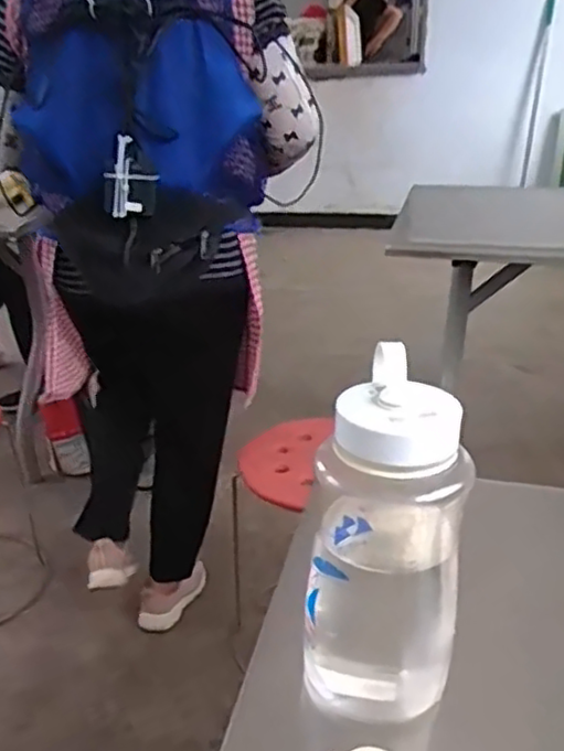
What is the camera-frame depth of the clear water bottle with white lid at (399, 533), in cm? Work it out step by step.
Opposite edges: (401, 343), (352, 720)
Actual size across the line of sight ~ 23.5 cm
Apparent size = sqrt((401 - 352)**2 + (720 - 343)**2) = 380 px
Focal length ~ 740 px
Depth = focal length * actual size / apparent size = 740 * 23.5 / 380 = 45.8 cm
